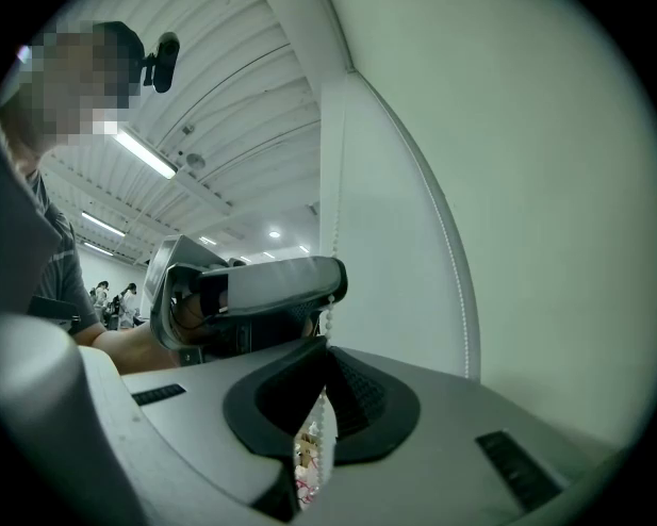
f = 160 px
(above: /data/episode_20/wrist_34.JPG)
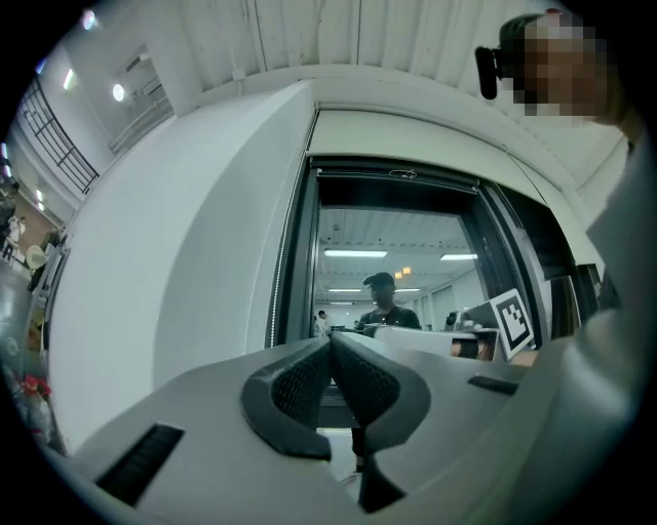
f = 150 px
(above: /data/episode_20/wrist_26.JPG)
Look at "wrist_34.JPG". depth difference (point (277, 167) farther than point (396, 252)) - 1339 millimeters.
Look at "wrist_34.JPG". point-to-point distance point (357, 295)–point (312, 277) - 154 millimeters.
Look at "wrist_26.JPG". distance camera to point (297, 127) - 460 millimeters.
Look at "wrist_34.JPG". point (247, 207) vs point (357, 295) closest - Point (357, 295).
